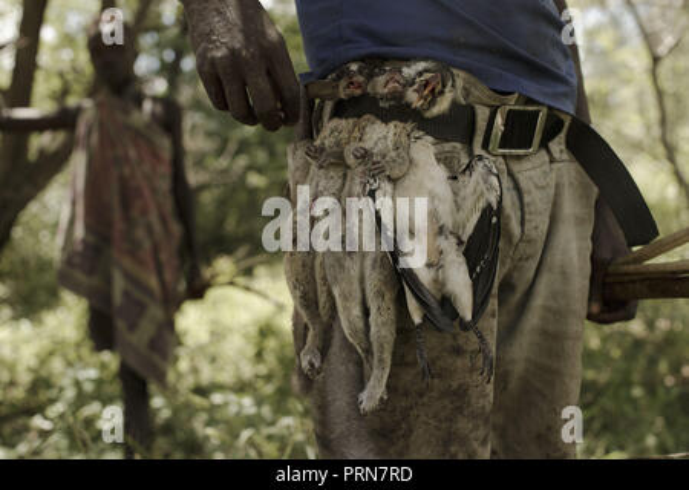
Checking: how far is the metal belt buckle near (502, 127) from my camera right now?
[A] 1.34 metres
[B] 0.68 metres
[A] 1.34 metres

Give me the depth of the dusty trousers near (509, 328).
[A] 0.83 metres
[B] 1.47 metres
[B] 1.47 metres

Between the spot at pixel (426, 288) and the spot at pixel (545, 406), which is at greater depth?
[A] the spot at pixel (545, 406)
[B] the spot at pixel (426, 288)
[A] the spot at pixel (545, 406)

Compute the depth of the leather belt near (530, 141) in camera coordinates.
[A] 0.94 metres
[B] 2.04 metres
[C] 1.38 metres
[C] 1.38 metres

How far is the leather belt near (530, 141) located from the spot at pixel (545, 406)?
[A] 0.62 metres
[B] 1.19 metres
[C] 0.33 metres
[C] 0.33 metres

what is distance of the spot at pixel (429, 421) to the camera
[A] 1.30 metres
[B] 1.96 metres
[A] 1.30 metres

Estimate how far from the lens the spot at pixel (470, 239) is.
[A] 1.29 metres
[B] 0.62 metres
[A] 1.29 metres

